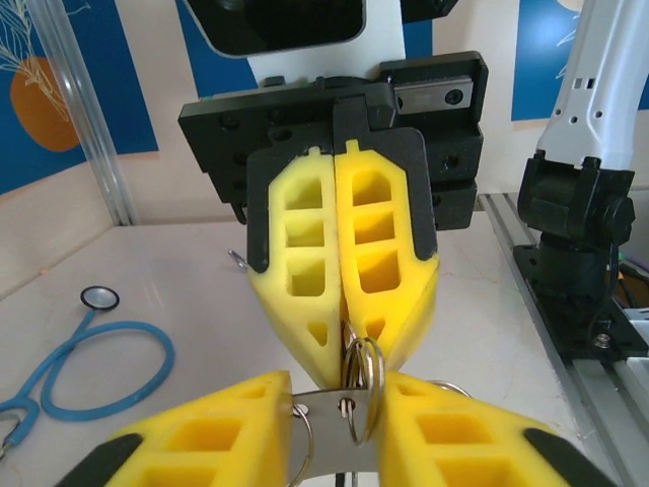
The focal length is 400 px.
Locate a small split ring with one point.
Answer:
[371,389]

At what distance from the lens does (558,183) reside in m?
0.354

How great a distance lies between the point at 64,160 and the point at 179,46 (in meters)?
0.303

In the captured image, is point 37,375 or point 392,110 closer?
point 392,110

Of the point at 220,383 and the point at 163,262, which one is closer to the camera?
the point at 220,383

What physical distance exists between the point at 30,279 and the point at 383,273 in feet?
2.461

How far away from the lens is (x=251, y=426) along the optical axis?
0.219 ft

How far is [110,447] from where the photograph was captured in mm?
61

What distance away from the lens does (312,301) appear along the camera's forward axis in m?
0.099

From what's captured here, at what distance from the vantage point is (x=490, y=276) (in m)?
0.475

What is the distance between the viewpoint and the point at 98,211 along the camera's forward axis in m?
0.812

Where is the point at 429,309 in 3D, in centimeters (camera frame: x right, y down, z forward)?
(2.8, 1.8, 10.5)

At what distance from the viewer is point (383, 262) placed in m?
0.103

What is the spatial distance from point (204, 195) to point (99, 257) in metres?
0.232

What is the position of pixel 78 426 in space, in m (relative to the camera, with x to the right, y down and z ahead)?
(-0.215, 0.160, 0.345)

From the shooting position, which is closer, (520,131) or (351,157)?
(351,157)

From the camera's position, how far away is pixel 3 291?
2.015 feet

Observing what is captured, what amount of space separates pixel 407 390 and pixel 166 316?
45.9cm

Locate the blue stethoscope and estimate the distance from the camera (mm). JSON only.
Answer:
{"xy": [130, 327], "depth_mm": 464}
